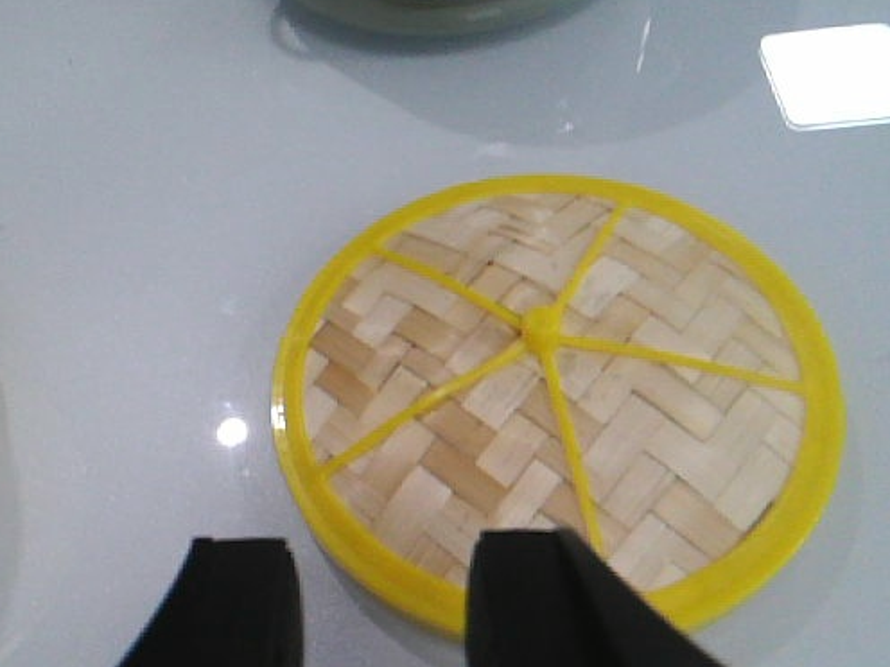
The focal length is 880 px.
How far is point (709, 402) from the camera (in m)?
0.324
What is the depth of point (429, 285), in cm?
36.6
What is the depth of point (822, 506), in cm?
30.9
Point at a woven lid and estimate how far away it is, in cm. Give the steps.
Position in the image: (535, 352)
Endpoints: (274, 411), (839, 394)
Size in pixels = sqrt((839 - 274)**2 + (411 - 394)**2) = 565 px
Physical size ~ 21.5 cm
Depth = focal length * physical size / size in pixels = 880 * 21.5 / 565 = 33.5 cm
